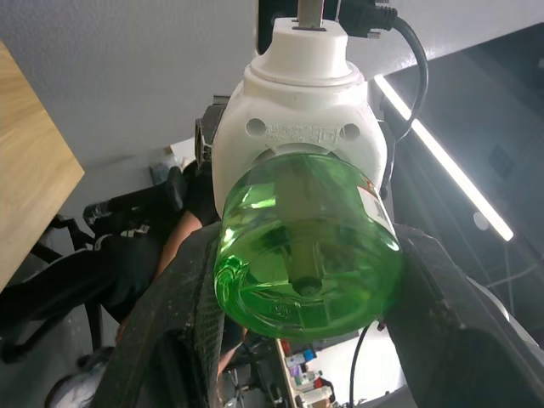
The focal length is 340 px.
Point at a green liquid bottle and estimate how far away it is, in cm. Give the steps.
Pixel: (308, 261)
Endpoints: (221, 234), (400, 262)
Size in pixels = sqrt((400 - 221)**2 + (262 - 234)**2) = 181 px
True size ~ 3.9 cm
Depth = focal length * true size / size in pixels = 340 * 3.9 / 181 = 7.3 cm
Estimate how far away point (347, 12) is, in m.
0.17
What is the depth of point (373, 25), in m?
0.18
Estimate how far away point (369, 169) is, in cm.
9.8
